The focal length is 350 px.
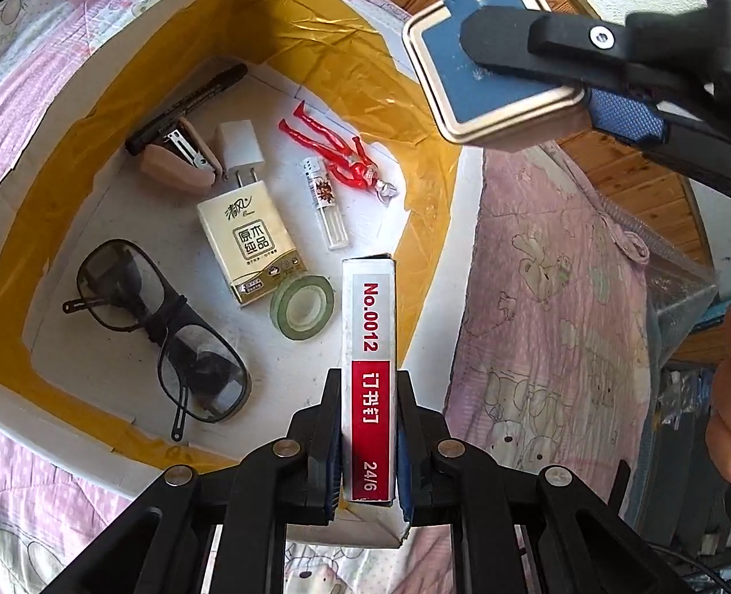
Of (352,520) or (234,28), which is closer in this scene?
(352,520)

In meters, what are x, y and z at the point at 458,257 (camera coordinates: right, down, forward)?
(0.053, -0.023, 0.197)

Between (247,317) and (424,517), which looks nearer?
(424,517)

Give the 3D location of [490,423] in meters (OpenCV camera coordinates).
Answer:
(0.132, 0.135, 0.341)

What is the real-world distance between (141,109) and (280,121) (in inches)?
5.01

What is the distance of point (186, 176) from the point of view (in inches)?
8.24

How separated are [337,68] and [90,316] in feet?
0.863

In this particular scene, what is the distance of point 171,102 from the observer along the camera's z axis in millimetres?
214

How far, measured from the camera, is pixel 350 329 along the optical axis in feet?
0.301

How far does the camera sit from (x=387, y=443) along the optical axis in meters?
0.087

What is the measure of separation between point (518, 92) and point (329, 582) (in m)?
0.335

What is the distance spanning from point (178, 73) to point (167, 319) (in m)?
0.180

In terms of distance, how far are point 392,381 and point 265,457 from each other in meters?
0.037

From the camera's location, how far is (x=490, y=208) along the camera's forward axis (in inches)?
15.97

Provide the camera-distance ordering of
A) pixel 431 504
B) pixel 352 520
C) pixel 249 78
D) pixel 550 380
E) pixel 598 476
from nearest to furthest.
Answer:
1. pixel 431 504
2. pixel 352 520
3. pixel 249 78
4. pixel 550 380
5. pixel 598 476

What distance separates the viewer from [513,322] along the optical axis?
0.391 meters

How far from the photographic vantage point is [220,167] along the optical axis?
22.5 centimetres

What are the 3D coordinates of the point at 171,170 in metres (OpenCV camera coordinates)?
(-0.133, -0.085, 0.203)

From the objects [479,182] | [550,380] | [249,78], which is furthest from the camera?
[550,380]

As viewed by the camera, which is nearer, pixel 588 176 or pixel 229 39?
pixel 229 39

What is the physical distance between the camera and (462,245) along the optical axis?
0.198 meters

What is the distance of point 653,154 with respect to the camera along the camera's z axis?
95mm
